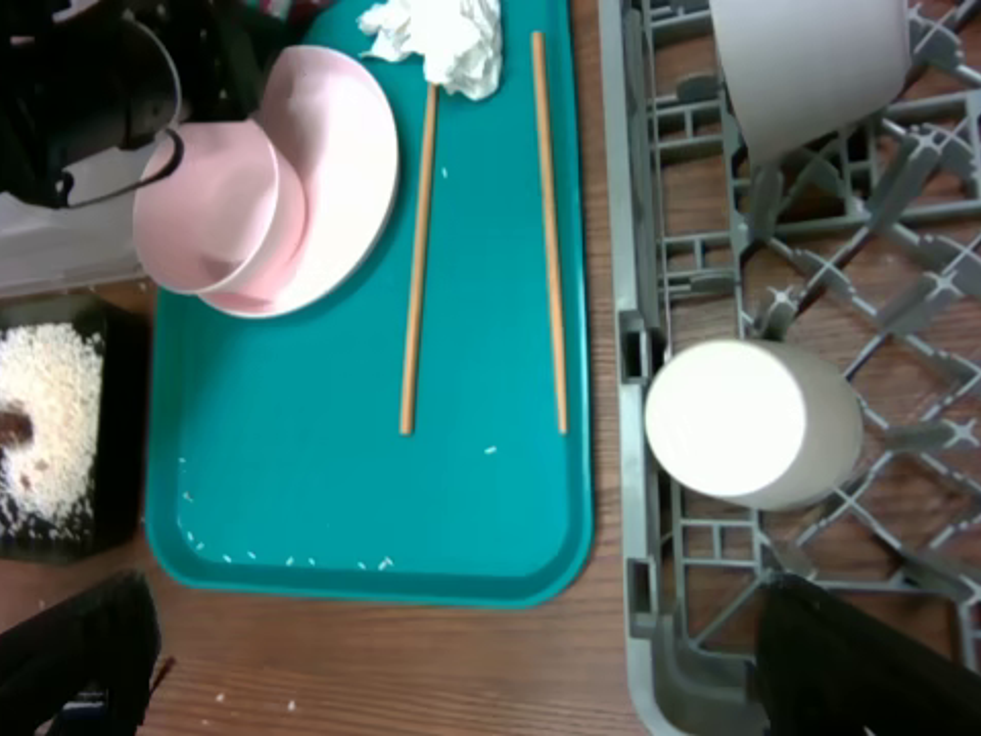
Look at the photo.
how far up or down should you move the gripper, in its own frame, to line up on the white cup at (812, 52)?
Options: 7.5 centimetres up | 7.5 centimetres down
7.5 centimetres up
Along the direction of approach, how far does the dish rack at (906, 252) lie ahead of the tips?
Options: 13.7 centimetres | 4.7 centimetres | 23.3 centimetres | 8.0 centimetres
23.3 centimetres
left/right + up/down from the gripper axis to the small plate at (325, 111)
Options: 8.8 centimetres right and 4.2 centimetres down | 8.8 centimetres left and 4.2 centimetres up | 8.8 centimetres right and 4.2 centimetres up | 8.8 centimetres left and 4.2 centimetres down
8.8 centimetres left and 4.2 centimetres up
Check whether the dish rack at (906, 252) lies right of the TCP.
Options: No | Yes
Yes
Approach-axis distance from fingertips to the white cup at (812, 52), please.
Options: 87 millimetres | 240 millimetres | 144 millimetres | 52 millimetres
144 millimetres
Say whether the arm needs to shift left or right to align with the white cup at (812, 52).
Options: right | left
right
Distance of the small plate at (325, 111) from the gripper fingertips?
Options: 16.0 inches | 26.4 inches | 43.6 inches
16.0 inches
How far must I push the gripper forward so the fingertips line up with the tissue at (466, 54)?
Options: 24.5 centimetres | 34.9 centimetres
34.9 centimetres
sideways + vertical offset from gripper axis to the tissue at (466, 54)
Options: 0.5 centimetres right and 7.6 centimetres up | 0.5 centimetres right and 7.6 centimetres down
0.5 centimetres right and 7.6 centimetres up
